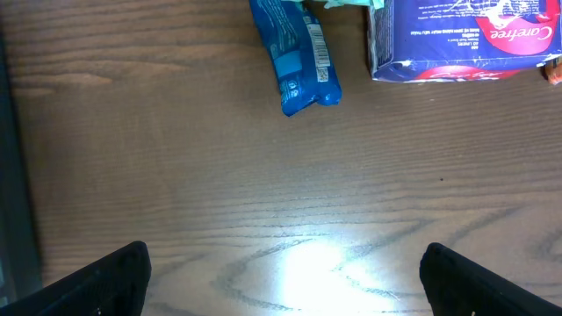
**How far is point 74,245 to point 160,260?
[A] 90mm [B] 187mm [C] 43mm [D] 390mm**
A

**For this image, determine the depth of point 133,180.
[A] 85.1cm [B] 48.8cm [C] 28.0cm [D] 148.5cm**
C

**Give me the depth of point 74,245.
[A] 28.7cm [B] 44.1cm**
A

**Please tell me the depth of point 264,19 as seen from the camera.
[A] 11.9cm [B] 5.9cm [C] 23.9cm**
C

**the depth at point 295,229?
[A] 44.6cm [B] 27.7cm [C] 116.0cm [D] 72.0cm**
B

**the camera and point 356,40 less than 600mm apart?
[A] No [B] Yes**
B

